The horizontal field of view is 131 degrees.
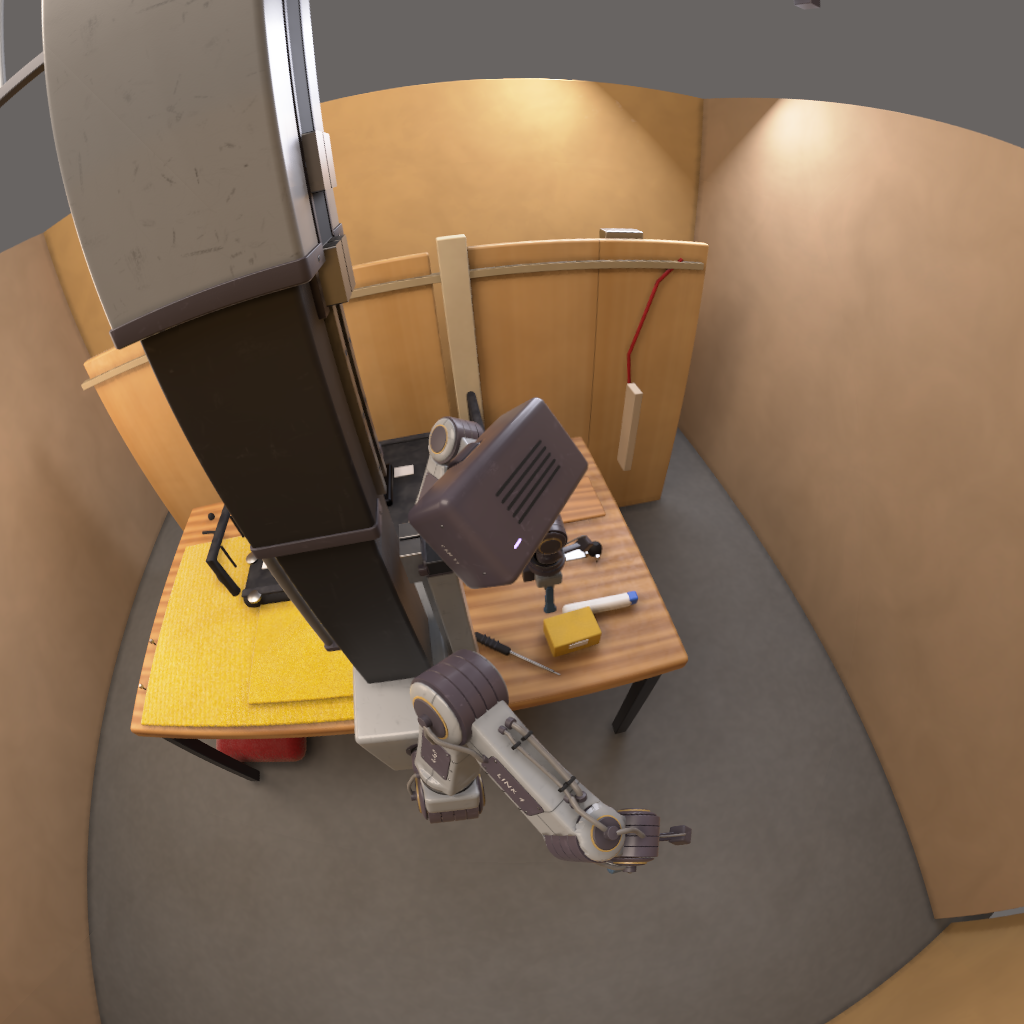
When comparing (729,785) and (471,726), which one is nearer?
(471,726)

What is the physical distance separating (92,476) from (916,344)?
4003mm

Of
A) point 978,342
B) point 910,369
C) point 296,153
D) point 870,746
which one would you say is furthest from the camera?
point 870,746

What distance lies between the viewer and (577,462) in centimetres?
46.2

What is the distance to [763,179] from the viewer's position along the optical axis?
143.6cm

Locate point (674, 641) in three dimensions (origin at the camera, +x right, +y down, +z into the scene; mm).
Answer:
(438, 349, 1114)

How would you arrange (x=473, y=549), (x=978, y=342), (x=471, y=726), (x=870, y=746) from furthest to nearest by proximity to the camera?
(x=870, y=746), (x=978, y=342), (x=471, y=726), (x=473, y=549)

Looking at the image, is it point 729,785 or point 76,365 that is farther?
point 76,365

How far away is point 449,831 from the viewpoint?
1.35 metres

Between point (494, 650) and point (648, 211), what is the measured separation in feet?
7.78

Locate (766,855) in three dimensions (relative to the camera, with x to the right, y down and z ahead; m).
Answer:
(0.974, 1.314, 1.151)

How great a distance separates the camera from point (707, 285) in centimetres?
218.9

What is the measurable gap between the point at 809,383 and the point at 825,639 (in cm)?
120.9

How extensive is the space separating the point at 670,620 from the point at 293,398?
112.9cm

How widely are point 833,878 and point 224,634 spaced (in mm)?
2417

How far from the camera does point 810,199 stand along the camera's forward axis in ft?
4.04

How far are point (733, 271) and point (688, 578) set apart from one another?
64.50 inches

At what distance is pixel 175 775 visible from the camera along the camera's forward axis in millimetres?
1399

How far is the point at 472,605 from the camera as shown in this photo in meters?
1.23

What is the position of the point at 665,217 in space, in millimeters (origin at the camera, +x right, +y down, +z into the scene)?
(875, -1679, 2057)

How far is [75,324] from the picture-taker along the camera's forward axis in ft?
5.25

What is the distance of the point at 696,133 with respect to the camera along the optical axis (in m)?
1.68

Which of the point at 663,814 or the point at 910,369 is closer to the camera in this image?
the point at 910,369
